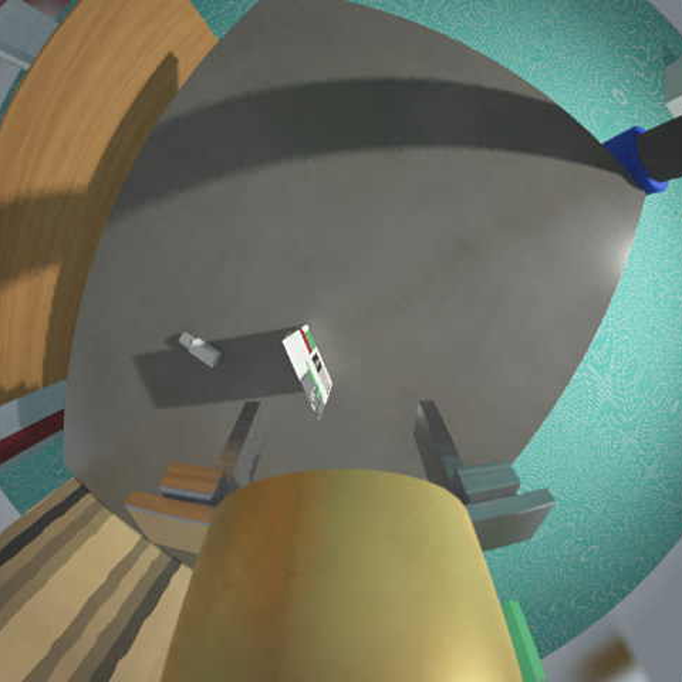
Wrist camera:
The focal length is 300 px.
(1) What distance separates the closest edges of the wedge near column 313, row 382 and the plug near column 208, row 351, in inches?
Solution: 3 inches
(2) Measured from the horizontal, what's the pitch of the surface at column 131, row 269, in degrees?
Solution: 0°
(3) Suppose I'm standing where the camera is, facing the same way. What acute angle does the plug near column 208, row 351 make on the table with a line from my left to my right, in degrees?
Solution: 30°
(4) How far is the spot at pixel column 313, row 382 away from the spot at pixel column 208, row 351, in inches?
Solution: 5 inches
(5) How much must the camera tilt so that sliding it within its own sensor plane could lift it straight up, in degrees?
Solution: 79°
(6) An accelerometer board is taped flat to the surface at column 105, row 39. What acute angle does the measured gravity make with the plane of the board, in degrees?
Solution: 0°
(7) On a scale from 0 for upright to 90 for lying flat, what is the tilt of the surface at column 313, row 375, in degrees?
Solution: 0°
